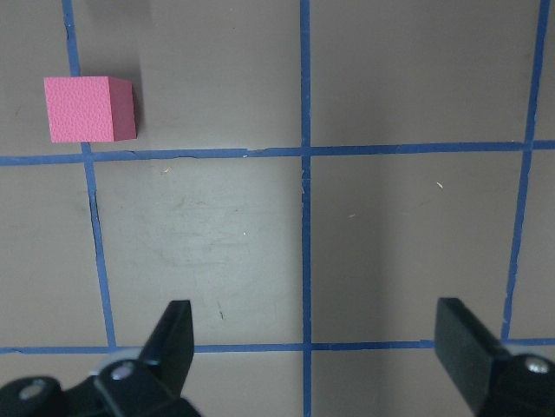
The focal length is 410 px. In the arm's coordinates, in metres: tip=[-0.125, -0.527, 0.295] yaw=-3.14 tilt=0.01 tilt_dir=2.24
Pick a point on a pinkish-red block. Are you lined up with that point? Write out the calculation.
Pinkish-red block: pixel (89, 108)
Where the gripper would land: (298, 184)
Gap right in the picture ≈ -0.194 m
Gap up in the picture ≈ 0.083 m
Picture right, in the arm's axes = (cos(yaw), sin(yaw)) = (cos(-3.14), sin(-3.14)) = (-1.000, -0.002)
Picture up, in the arm's axes = (-sin(yaw), cos(yaw)) = (0.002, -1.000)
Move = gap right × picture right + gap up × picture up = -0.194 × (-1.000, -0.002) + 0.083 × (0.002, -1.000) = (0.194, -0.083) m
Goal = tip + move = (-0.125, -0.527) + (0.194, -0.083) = (0.069, -0.610) m
Distance to move = √(0.194² + (-0.083)²) = 0.211 m
Lined up (within 0.02 m)? 0.211 ≥ 0.02, so no
